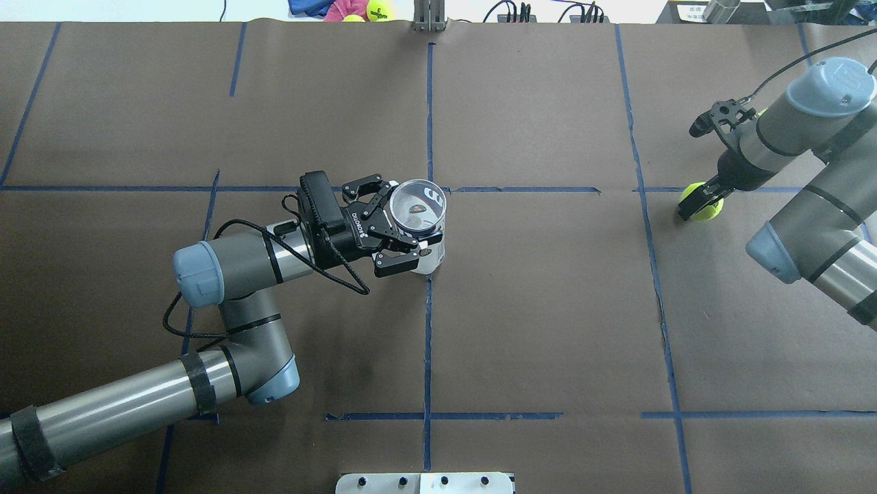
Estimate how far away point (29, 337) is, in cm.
79.0
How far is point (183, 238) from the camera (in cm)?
85.8
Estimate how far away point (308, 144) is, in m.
0.931
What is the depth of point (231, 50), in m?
1.015
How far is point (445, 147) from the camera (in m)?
0.933
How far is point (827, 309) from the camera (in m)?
0.823
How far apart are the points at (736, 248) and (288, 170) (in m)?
0.834
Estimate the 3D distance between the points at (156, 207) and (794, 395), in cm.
114.2
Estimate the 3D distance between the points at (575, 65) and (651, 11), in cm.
37.6
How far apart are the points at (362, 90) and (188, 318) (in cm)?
54.0
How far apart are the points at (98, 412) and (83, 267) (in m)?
0.405
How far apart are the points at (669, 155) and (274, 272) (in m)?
0.758
